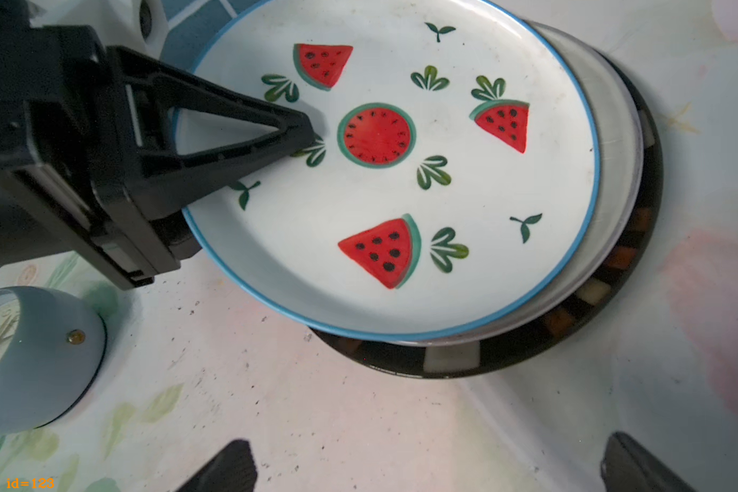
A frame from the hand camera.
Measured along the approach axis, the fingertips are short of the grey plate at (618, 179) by 10.3 centimeters.
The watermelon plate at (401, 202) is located 11.6 centimeters from the end effector's fingertips.
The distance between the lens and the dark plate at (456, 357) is 16.7 centimeters.
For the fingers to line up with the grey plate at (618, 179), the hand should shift 9.4 centimeters to the right.
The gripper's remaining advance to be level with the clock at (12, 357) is 10.5 centimeters.
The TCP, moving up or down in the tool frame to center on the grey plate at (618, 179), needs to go 3.9 centimeters up.
